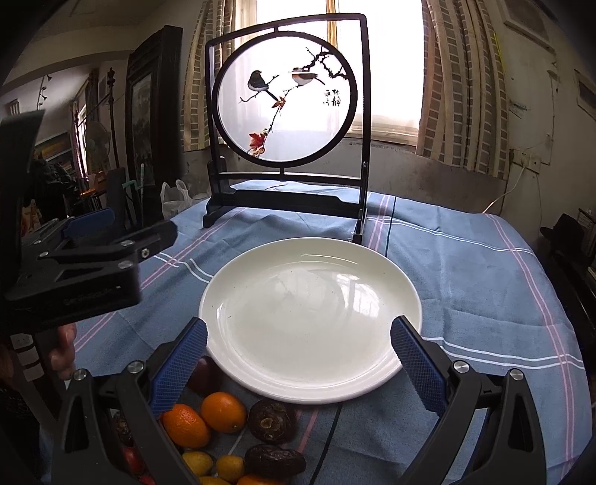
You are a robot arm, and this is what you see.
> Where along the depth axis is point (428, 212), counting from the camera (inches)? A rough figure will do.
21 in.
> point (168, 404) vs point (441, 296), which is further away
Point (441, 296).
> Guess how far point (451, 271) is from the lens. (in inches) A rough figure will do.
13 in.
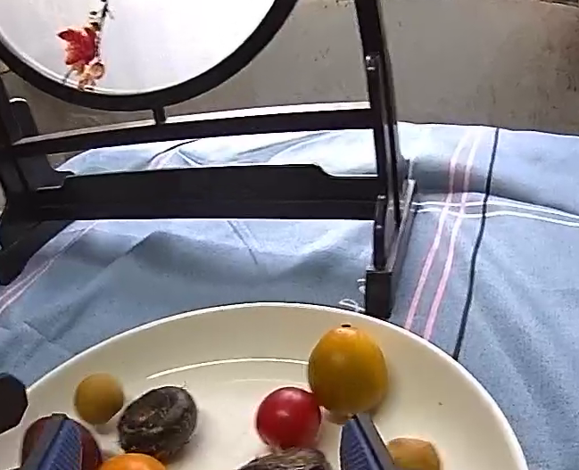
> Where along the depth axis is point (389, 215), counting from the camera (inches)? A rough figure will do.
14 in.
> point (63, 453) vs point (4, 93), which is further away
Point (4, 93).
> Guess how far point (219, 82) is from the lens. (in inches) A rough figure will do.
15 in.
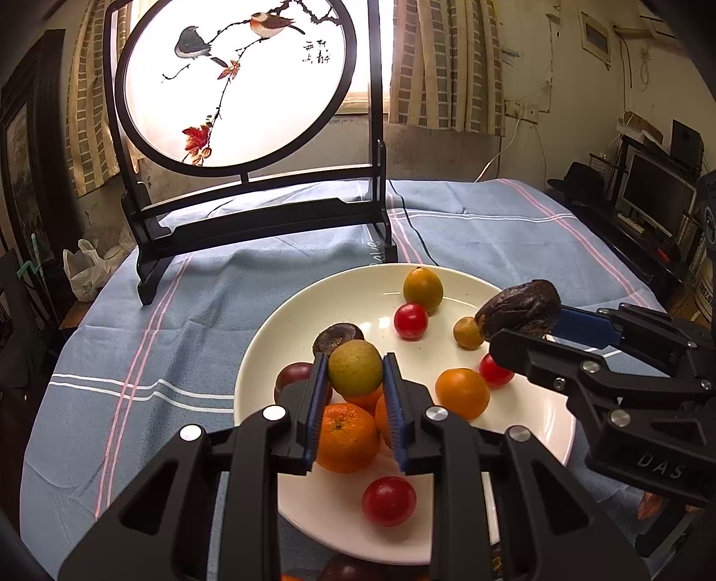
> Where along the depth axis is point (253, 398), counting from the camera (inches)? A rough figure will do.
7 in.
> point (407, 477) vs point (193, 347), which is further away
Point (193, 347).
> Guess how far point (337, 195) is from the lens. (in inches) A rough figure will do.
20 in.
